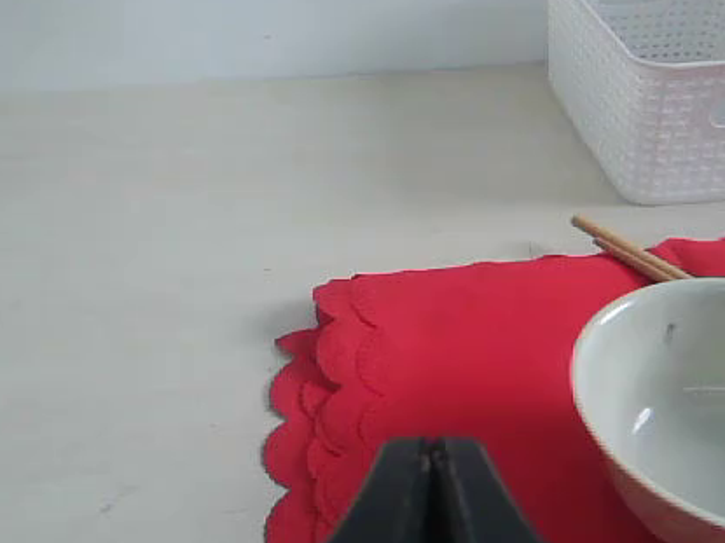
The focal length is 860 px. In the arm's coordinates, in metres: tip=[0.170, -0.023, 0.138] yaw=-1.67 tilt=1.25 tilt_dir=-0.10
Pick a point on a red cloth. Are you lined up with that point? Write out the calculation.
Red cloth: pixel (449, 350)
Going straight down, the gripper lands: below the picture
Gap right in the picture ~ 0.005 m
Gap up in the picture ~ 0.208 m
Picture right, in the arm's axes = (cos(yaw), sin(yaw)) = (cos(-1.67), sin(-1.67)) = (-0.099, -0.995)
Picture up, in the arm's axes = (-sin(yaw), cos(yaw)) = (0.995, -0.099)
Move = gap right * picture right + gap up * picture up = 0.005 * (-0.099, -0.995) + 0.208 * (0.995, -0.099) = (0.206, -0.026) m
Target = tip + move = (0.170, -0.023) + (0.206, -0.026) = (0.376, -0.049) m
Length of the move = sqrt(0.206**2 + (-0.026)**2) = 0.208 m
Lined up (within 0.02 m)? 0.208 >= 0.02, so no
